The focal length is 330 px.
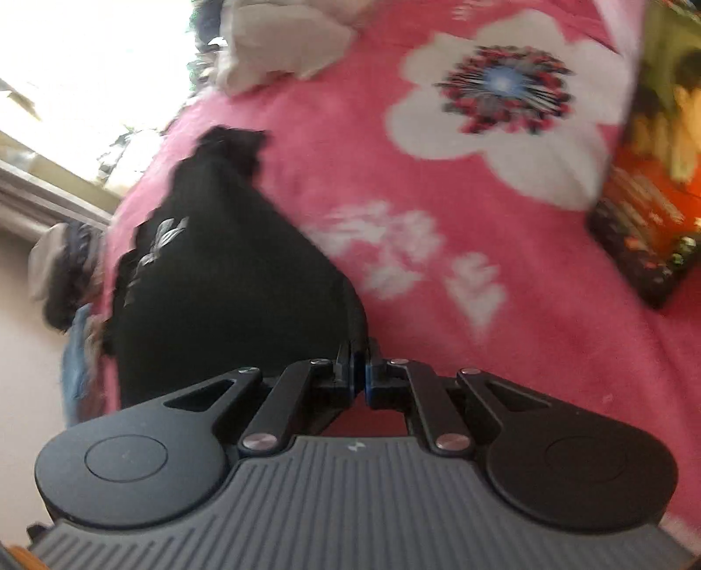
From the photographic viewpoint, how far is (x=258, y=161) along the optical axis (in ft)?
1.242

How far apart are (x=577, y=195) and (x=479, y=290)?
0.292 feet

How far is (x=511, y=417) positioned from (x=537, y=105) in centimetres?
23.8

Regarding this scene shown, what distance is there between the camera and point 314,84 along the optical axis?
0.399 metres

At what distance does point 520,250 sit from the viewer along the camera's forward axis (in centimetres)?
17.9

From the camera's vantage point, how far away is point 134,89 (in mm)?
2260

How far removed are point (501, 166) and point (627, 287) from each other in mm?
117

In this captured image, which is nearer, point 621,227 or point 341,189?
point 621,227

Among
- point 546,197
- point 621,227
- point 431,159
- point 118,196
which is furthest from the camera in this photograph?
point 118,196

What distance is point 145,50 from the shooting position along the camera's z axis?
6.715 feet

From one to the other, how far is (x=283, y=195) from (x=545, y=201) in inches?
9.78

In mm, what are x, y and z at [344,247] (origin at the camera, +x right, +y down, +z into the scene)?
(-9, -22, 256)

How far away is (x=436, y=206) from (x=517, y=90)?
12.8 centimetres

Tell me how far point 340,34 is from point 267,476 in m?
0.451

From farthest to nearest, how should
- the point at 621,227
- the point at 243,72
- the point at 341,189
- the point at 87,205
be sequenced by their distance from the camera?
the point at 87,205 > the point at 243,72 > the point at 341,189 > the point at 621,227

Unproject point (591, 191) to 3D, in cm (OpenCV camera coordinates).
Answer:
(14.5, -5.2, 16.1)

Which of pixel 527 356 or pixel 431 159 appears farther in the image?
pixel 431 159

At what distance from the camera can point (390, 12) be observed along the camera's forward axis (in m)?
0.384

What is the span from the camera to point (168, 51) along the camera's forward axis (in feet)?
7.157

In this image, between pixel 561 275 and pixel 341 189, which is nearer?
pixel 561 275

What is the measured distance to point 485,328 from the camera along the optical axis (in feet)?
0.578

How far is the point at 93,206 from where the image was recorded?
5.057 feet

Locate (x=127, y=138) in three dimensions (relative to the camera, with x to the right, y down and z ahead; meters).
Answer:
(-1.659, -0.991, 1.810)
